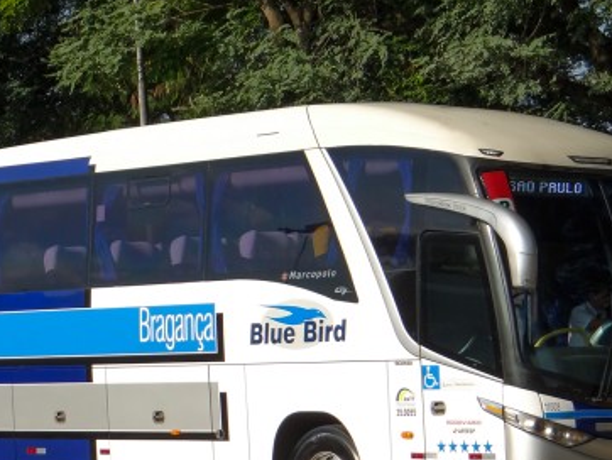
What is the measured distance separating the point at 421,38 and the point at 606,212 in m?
6.96

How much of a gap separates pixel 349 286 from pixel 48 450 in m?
4.01

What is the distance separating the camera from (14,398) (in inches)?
725

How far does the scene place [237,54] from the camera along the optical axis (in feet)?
76.2

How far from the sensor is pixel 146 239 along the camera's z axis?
56.8 ft

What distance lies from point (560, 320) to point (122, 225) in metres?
4.54

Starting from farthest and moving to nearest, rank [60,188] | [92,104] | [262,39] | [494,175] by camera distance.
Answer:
1. [92,104]
2. [262,39]
3. [60,188]
4. [494,175]

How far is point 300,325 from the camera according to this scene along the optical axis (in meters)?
16.0

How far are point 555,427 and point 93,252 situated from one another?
200 inches

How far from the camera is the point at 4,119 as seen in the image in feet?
109

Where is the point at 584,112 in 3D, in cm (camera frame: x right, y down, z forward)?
(291, -123, 2096)

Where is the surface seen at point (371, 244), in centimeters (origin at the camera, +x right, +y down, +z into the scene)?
(50, 11, 1549)

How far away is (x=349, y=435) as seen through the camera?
1575 cm

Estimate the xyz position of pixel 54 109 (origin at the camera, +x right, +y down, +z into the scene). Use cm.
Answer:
(-427, -206, 3377)

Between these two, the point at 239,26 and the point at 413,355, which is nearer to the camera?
the point at 413,355

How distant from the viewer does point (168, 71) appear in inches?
961

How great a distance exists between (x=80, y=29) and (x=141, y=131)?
7.36 metres

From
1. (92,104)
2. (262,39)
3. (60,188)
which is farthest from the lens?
(92,104)

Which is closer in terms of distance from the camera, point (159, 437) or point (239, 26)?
point (159, 437)

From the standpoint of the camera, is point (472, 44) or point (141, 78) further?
point (141, 78)

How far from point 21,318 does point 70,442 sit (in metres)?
1.26

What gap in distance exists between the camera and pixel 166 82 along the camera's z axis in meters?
25.0

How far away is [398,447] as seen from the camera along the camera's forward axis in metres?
15.2
